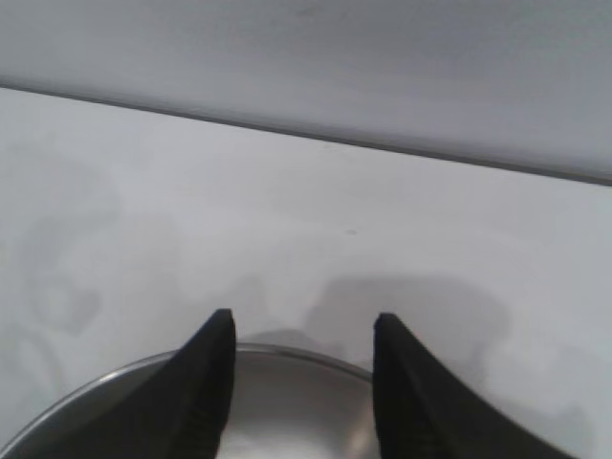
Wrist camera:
### Please tell me the depth of pixel <366, 375> as seen from the camera. Give it in cm. Return JSON.
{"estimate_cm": 25.9}

### Depth to pixel <80, 150>, please. Give it in cm. Return JSON.
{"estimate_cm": 37.3}

### Not the pixel distance, the real one: how far is pixel <384, 167> from pixel <288, 446> in cm? Return JSON.
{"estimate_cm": 17.3}

### How far back from the lens is pixel <178, 182> in cm? Return JSON.
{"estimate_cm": 33.9}

### In terms of distance from the camera, by what margin does pixel <86, 206> exceed pixel <288, 446> in cm? Return JSON.
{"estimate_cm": 9.3}

